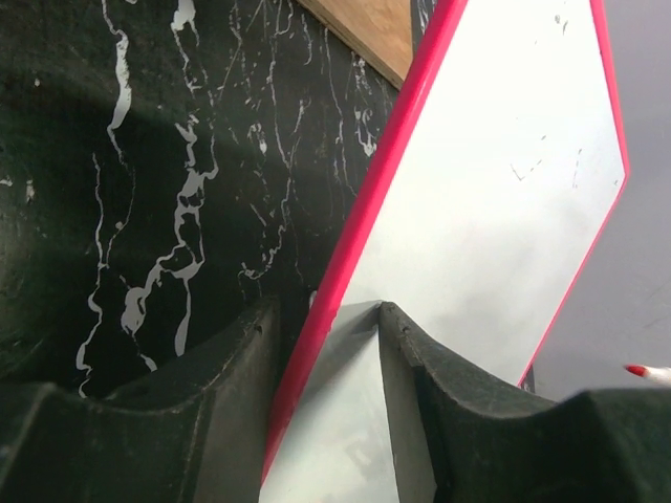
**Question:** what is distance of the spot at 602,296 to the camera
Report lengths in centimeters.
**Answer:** Approximately 78 centimeters.

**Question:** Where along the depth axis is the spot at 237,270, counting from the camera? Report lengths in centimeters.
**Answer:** 25 centimeters.

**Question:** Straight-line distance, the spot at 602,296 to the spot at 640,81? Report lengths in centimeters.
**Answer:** Estimated: 37 centimeters.

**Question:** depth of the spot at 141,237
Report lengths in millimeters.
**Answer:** 207 millimeters from the camera.

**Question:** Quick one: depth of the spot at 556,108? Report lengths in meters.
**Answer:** Roughly 0.23 meters.

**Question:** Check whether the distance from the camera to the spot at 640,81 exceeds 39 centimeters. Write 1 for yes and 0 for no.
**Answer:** 1

